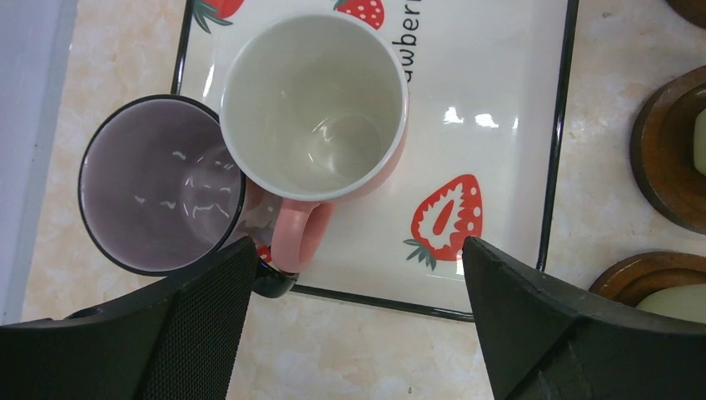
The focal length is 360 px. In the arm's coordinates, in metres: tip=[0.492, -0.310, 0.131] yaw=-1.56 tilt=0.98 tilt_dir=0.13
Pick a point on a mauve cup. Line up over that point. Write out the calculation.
Mauve cup: pixel (165, 187)
Going straight down, the gripper lands at: (384, 242)
Offset right in the image: about -0.135 m
Offset up in the image: about 0.033 m
Image right, in the arm's axes = (cos(yaw), sin(yaw)) = (cos(-1.56), sin(-1.56)) = (0.011, -1.000)
Image up, in the arm's axes = (-sin(yaw), cos(yaw)) = (1.000, 0.011)
Move = offset right * image right + offset up * image up = -0.135 * (0.011, -1.000) + 0.033 * (1.000, 0.011) = (0.032, 0.135) m
Target = tip + move = (0.492, -0.310) + (0.032, 0.135) = (0.524, -0.175) m
Length of the move = sqrt(0.032^2 + 0.135^2) = 0.139 m
Lined up already (within 0.02 m)? 0.139 >= 0.02, so no
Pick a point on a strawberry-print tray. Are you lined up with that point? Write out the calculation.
Strawberry-print tray: pixel (484, 50)
Going straight down, the gripper lands at: (384, 242)
Offset right in the image: about 0.069 m
Offset up in the image: about 0.131 m
Image right, in the arm's axes = (cos(yaw), sin(yaw)) = (cos(-1.56), sin(-1.56)) = (0.011, -1.000)
Image up, in the arm's axes = (-sin(yaw), cos(yaw)) = (1.000, 0.011)
Move = offset right * image right + offset up * image up = 0.069 * (0.011, -1.000) + 0.131 * (1.000, 0.011) = (0.132, -0.068) m
Target = tip + move = (0.492, -0.310) + (0.132, -0.068) = (0.624, -0.378) m
Length of the move = sqrt(0.132^2 + (-0.068)^2) = 0.148 m
Lined up (within 0.02 m)? 0.148 >= 0.02, so no
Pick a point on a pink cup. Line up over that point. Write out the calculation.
Pink cup: pixel (315, 99)
Going straight down, the gripper lands at: (384, 242)
Offset right in the image: about -0.039 m
Offset up in the image: about 0.087 m
Image right, in the arm's axes = (cos(yaw), sin(yaw)) = (cos(-1.56), sin(-1.56)) = (0.011, -1.000)
Image up, in the arm's axes = (-sin(yaw), cos(yaw)) = (1.000, 0.011)
Move = offset right * image right + offset up * image up = -0.039 * (0.011, -1.000) + 0.087 * (1.000, 0.011) = (0.087, 0.040) m
Target = tip + move = (0.492, -0.310) + (0.087, 0.040) = (0.579, -0.270) m
Length of the move = sqrt(0.087^2 + 0.040^2) = 0.096 m
Lined up already (within 0.02 m)? 0.096 >= 0.02, so no
